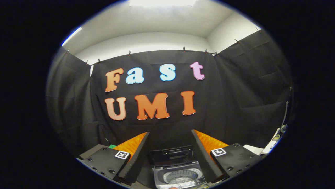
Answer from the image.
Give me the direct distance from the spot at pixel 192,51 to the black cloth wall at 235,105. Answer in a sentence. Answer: The spot at pixel 192,51 and the black cloth wall at 235,105 are 112.0 cm apart.
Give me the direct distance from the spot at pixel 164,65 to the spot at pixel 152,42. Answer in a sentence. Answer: The spot at pixel 164,65 and the spot at pixel 152,42 are 76.7 cm apart.
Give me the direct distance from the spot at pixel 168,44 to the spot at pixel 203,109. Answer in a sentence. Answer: The spot at pixel 168,44 and the spot at pixel 203,109 are 139.2 cm apart.
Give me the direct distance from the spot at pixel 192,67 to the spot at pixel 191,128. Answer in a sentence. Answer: The spot at pixel 192,67 and the spot at pixel 191,128 are 92.1 cm apart.
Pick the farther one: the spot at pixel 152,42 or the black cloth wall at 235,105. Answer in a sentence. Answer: Checking the spot at pixel 152,42 against the black cloth wall at 235,105, the farther from the camera turns out to be the spot at pixel 152,42.
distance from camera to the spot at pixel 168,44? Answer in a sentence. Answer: From the lens, the spot at pixel 168,44 is about 130.0 cm away.
